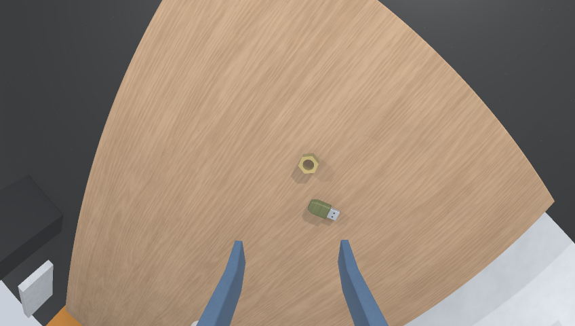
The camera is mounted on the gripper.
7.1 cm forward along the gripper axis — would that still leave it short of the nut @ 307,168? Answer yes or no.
Yes.

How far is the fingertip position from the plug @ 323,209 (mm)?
181 mm.

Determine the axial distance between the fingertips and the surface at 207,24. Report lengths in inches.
8.4 in.

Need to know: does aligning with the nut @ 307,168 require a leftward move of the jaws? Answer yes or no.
No.

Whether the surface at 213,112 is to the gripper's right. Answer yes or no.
No.

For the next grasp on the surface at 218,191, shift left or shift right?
Left.

